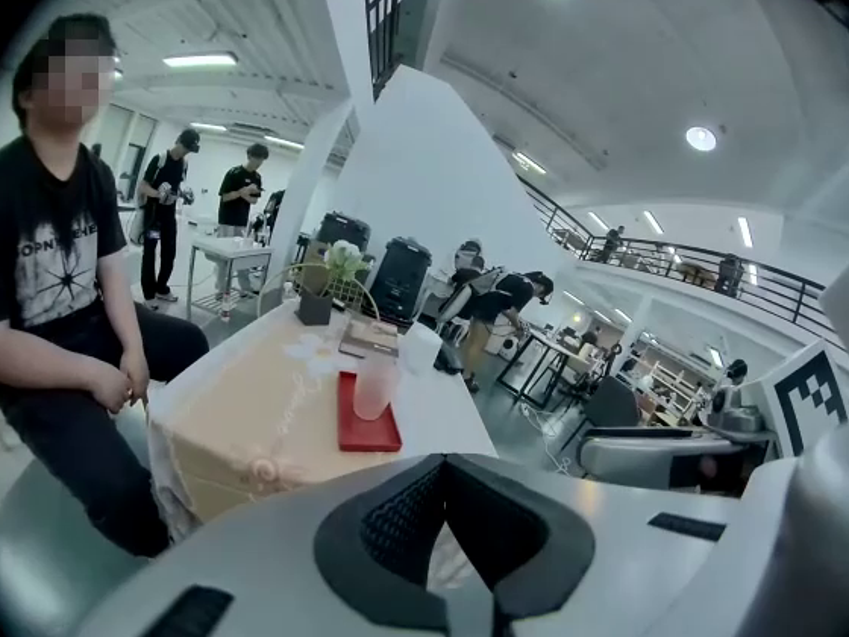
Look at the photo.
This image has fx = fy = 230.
Ignore everything else; how wide is the cup located at (376,376)? -> 0.069 metres
Give the true size of the cup located at (376,376) along its longest axis. -> 0.117 metres
Now find how far the red tray located at (357,433) is from the cup located at (376,376). -> 0.102 metres
